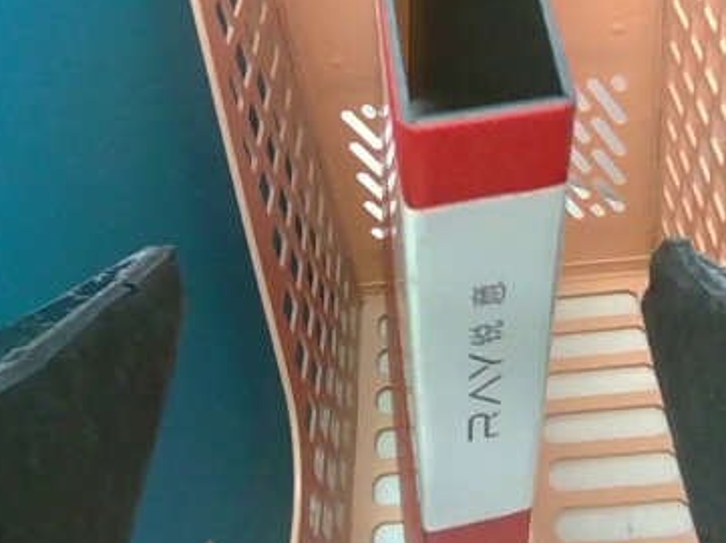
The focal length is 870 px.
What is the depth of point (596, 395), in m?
0.416
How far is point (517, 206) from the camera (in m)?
0.114
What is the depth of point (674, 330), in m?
0.135
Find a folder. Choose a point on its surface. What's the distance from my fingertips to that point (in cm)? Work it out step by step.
Where the fingertips would meet: pixel (414, 264), depth ≈ 14.9 cm
Folder: pixel (481, 429), depth ≈ 14.3 cm
Ahead = object depth - fingertip depth = 14.3 - 14.9 = -0.6 cm
Right of the fingertips ≈ 1.1 cm
Down from the fingertips ≈ 2.6 cm
Straight-line distance = sqrt(ahead^2 + right^2 + down^2) = sqrt((-0.6)^2 + 1.1^2 + 2.6^2) = 2.9 cm
